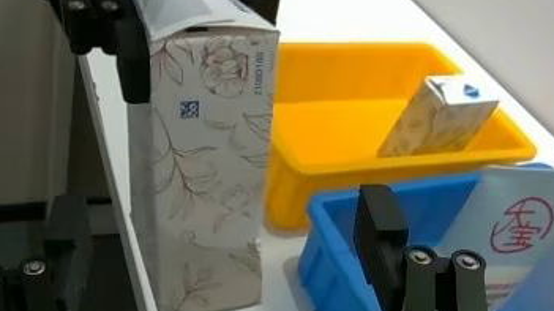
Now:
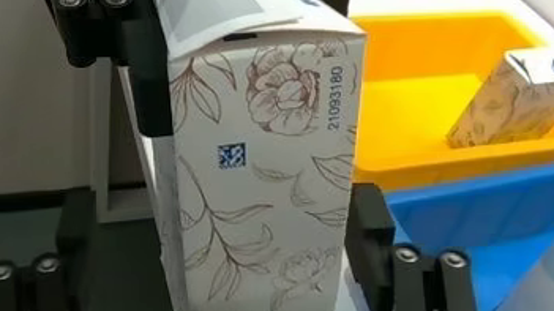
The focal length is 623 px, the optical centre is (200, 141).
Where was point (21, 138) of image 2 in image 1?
out of view
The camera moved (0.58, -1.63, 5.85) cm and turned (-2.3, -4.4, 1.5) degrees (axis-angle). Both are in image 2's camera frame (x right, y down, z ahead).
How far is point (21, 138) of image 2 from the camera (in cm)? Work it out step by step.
In image 1: out of view, so can't triangulate
Depth ≈ 123.5 cm
